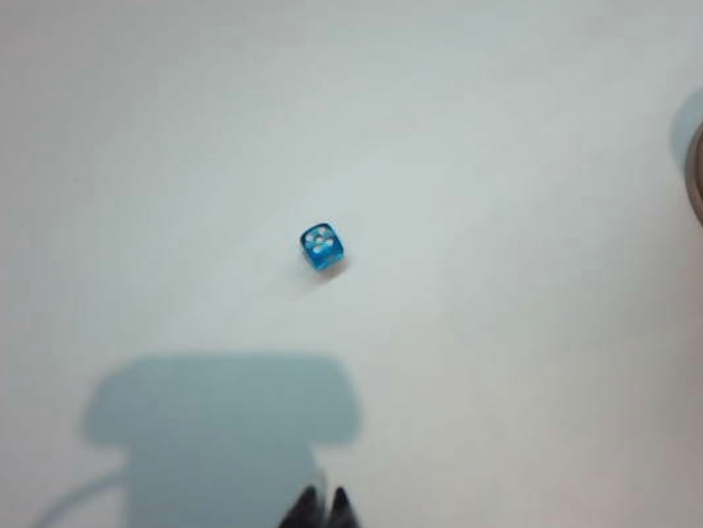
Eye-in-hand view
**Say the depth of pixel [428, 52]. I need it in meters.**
Estimated at 0.235 m.

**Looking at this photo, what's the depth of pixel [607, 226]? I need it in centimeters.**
The depth is 20.6 cm.

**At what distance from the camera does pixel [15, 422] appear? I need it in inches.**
Looks like 7.9 in.

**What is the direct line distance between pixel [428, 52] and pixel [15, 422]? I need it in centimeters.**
Just about 19.6 cm.

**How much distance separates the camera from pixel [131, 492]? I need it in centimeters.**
Close to 19.1 cm.

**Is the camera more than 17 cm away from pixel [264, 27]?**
yes

